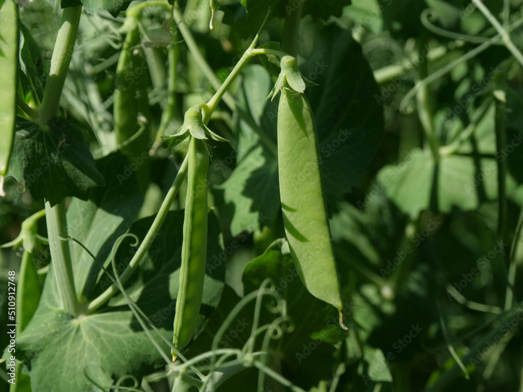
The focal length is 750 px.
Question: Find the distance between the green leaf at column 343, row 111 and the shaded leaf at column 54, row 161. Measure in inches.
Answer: Somewhere around 5 inches.

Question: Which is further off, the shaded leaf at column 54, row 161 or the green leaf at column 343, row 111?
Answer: That would be the green leaf.

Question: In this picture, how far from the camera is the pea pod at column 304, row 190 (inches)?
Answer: About 8 inches from the camera.

